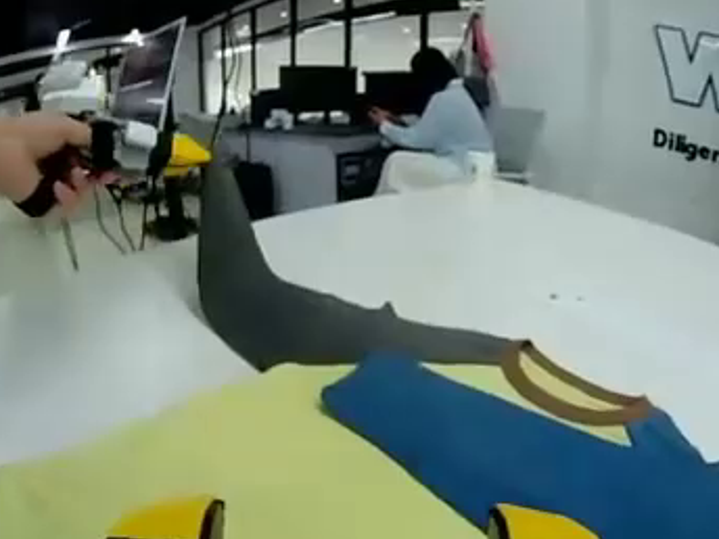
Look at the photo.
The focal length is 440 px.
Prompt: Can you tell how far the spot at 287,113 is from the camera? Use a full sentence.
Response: The estimated depth of the spot at 287,113 from the camera is 2.66 metres.

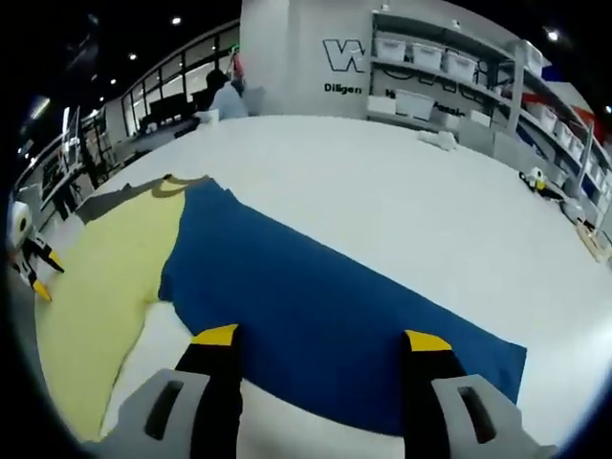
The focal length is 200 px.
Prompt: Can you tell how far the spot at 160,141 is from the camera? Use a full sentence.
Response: The estimated depth of the spot at 160,141 from the camera is 1.60 metres.

